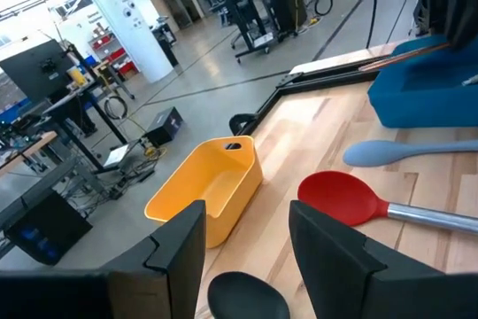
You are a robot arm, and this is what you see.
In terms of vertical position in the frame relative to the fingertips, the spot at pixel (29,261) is further down.
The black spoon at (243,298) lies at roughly 324 mm from the camera.
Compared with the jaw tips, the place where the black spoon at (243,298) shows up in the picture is lower.
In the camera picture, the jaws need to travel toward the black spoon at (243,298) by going down.
